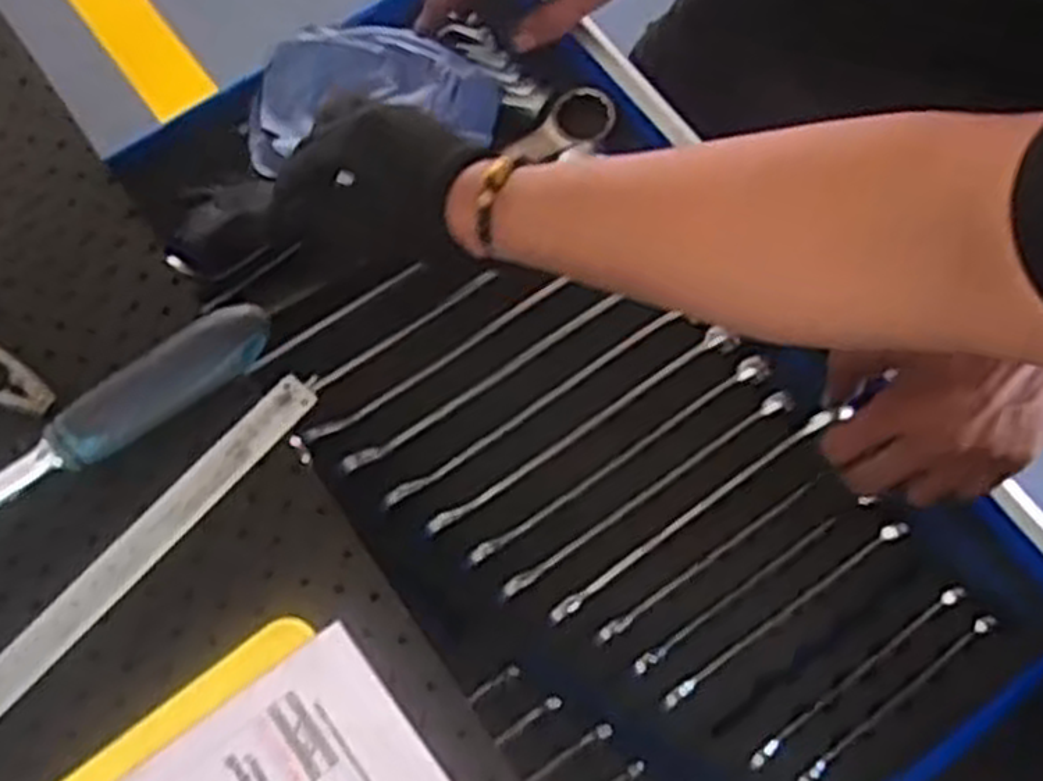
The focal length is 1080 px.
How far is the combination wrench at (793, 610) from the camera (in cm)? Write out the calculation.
Edges: (663, 706), (902, 525)
Physical span across the line of sight ≈ 16.9 cm
Span in the image = √((902 - 663)² + (706 - 525)²) = 300 px
Distance from the camera = focal length × physical span / span in the image = 1080 × 16.9 / 300 = 60.8 cm
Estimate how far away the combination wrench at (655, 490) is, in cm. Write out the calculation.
Edges: (499, 596), (788, 394)
Physical span across the line of sight ≈ 20.4 cm
Span in the image = √((788 - 499)² + (596 - 394)²) = 353 px
Distance from the camera = focal length × physical span / span in the image = 1080 × 20.4 / 353 = 62.4 cm
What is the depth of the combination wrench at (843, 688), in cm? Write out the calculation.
Edges: (749, 764), (959, 588)
Physical span across the line of sight ≈ 15.0 cm
Span in the image = √((959 - 749)² + (764 - 588)²) = 274 px
Distance from the camera = focal length × physical span / span in the image = 1080 × 15.0 / 274 = 59.1 cm
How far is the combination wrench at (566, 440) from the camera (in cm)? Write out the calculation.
Edges: (428, 531), (710, 343)
Physical span across the line of sight ≈ 19.9 cm
Span in the image = √((710 - 428)² + (531 - 343)²) = 339 px
Distance from the camera = focal length × physical span / span in the image = 1080 × 19.9 / 339 = 63.4 cm
